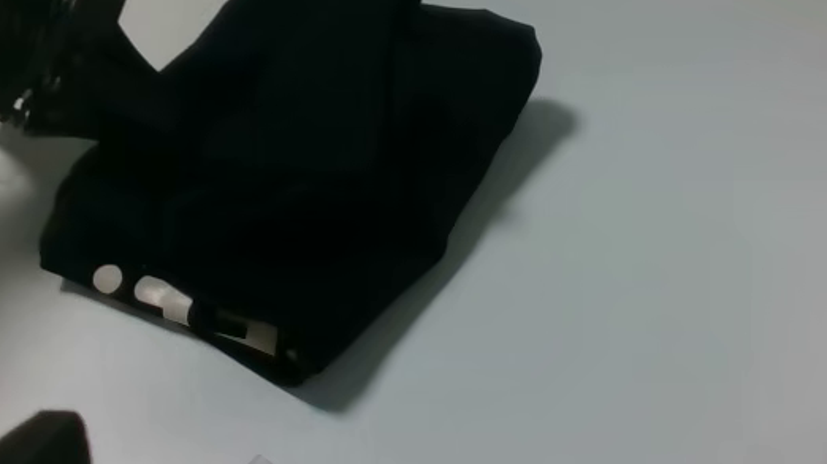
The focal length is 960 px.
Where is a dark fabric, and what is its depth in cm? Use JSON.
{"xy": [342, 108], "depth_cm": 45.3}
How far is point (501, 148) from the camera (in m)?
0.527
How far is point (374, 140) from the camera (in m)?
0.452
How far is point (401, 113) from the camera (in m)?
0.471
